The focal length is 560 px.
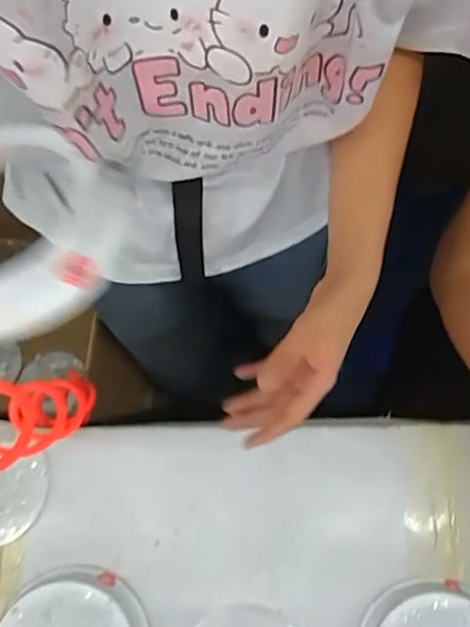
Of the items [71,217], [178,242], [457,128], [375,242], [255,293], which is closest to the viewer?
[71,217]

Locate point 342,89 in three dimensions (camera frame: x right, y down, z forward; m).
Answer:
(0.069, -0.141, 0.366)

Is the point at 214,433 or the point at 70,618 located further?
the point at 214,433

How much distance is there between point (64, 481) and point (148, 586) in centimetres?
14.2

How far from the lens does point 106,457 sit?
0.62m

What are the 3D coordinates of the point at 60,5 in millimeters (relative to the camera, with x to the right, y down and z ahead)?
(-80, -141, 277)

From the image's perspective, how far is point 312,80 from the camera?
0.37 m

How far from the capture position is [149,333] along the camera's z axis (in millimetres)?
788

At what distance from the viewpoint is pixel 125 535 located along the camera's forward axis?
1.949 ft

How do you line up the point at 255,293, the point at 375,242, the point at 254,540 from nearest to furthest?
the point at 375,242 → the point at 254,540 → the point at 255,293

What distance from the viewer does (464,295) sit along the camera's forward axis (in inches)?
22.68

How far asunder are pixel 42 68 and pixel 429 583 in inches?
21.43

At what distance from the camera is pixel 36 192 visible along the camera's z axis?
532 millimetres

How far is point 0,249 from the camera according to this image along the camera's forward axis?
833mm

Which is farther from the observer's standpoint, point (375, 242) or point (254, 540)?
point (254, 540)

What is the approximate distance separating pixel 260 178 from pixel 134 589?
0.42 m

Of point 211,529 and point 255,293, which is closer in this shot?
point 211,529

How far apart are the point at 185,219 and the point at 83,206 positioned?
0.460ft

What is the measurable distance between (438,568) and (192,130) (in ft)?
1.56

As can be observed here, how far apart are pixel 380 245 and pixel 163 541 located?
384 mm

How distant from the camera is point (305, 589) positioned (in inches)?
22.06

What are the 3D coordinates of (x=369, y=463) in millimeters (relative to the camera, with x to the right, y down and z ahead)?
(147, 166, 598)

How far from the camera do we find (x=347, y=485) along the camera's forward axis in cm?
59.5
